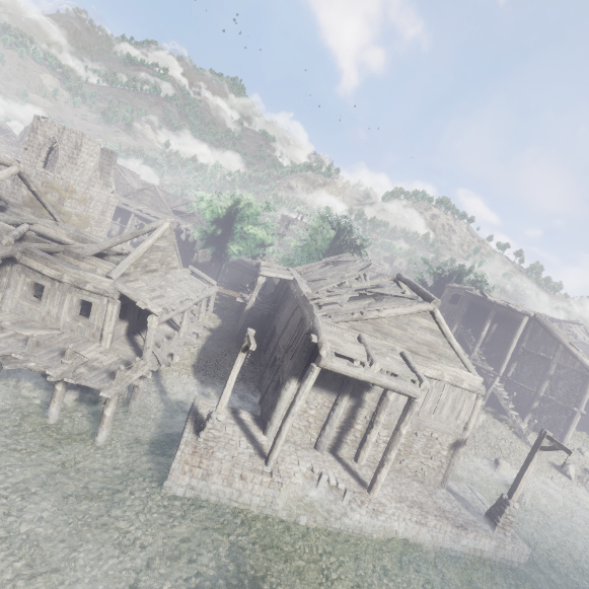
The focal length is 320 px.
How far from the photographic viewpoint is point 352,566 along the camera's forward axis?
11732mm

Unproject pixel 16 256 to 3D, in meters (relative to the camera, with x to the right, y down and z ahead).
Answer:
(-12.23, -1.65, 13.84)

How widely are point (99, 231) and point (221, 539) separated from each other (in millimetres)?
31868

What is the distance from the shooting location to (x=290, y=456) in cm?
1417

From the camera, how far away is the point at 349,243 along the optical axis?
109 feet

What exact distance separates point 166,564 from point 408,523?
31.0 feet

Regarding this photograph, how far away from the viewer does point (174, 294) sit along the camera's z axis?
1777 cm

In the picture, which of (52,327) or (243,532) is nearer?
(243,532)

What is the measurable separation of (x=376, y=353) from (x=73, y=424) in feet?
42.2

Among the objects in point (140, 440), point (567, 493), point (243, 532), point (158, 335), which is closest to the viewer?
point (243, 532)

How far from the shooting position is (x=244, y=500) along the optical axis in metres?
12.4

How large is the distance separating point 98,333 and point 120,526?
802cm

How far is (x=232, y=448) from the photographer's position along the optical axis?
42.9 ft

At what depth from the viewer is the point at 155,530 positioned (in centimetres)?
1029

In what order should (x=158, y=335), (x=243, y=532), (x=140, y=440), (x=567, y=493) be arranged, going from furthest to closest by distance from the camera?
(x=567, y=493) > (x=158, y=335) > (x=140, y=440) > (x=243, y=532)

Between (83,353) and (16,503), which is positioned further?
(83,353)

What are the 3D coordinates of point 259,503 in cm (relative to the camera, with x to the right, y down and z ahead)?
(-137, 796, 1248)

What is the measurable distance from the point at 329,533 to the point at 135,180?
240 ft

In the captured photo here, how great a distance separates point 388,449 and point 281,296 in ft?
44.7

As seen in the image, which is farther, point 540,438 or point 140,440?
point 540,438

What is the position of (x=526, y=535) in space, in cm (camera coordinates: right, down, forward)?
(1159, 1206, 1686)

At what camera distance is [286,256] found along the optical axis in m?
32.8

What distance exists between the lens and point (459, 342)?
31.8 meters
